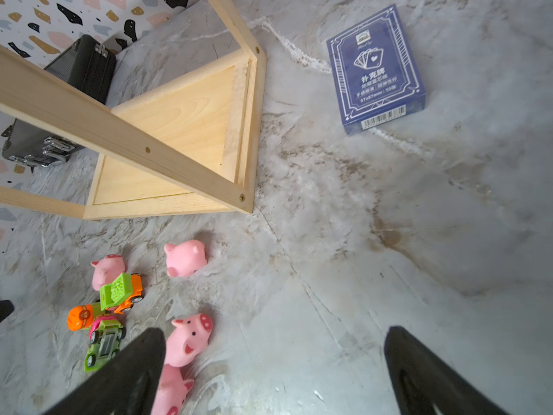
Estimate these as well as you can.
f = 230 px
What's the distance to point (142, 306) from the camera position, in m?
Approx. 0.277 meters.
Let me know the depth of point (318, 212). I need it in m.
Approx. 0.200 meters.
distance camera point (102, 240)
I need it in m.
Approx. 0.356 meters.
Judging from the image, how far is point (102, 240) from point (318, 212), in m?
Approx. 0.344 meters.
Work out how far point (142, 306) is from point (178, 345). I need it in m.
Approx. 0.102 meters.
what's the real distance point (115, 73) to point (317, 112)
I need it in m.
Approx. 0.500 meters.
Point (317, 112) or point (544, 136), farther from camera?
Point (317, 112).
